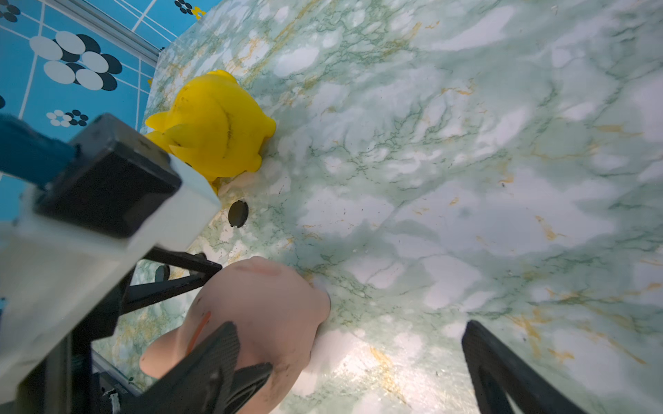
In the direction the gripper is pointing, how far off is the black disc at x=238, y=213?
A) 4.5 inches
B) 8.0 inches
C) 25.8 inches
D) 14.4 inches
B
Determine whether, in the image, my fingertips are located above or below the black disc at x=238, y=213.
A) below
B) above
A
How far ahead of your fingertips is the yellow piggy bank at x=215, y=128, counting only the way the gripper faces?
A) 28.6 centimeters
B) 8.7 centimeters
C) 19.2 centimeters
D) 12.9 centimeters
C
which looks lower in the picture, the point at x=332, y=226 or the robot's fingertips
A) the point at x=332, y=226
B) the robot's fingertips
B
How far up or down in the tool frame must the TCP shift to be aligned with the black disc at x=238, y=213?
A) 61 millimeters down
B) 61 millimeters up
A
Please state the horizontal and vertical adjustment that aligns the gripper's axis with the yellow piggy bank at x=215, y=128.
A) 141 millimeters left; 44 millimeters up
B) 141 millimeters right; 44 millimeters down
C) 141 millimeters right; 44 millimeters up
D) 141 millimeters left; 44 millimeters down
A
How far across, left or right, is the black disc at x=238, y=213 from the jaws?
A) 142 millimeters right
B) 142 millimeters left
B
